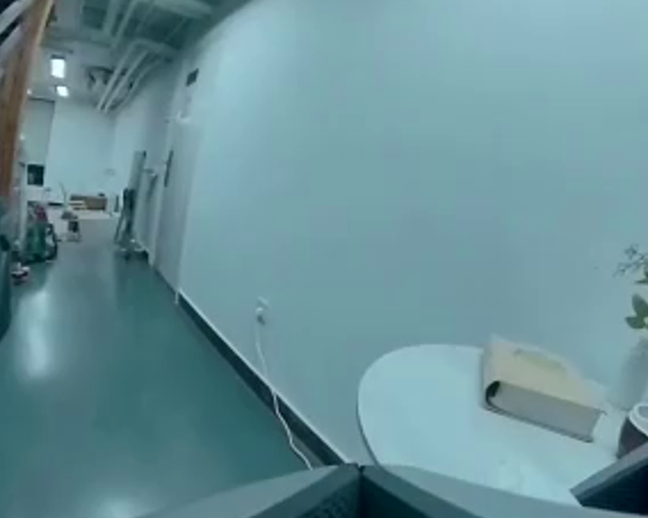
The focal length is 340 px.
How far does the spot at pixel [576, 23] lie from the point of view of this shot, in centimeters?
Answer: Approximately 63.1 cm
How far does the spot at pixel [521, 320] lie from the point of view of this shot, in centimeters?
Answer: Approximately 70.5 cm
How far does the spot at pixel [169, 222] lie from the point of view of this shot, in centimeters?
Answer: Approximately 283.4 cm
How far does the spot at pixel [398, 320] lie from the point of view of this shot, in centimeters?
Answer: Approximately 97.9 cm
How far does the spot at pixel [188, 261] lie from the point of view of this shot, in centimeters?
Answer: Approximately 241.8 cm
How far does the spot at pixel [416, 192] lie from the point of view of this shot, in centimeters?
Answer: Approximately 96.5 cm
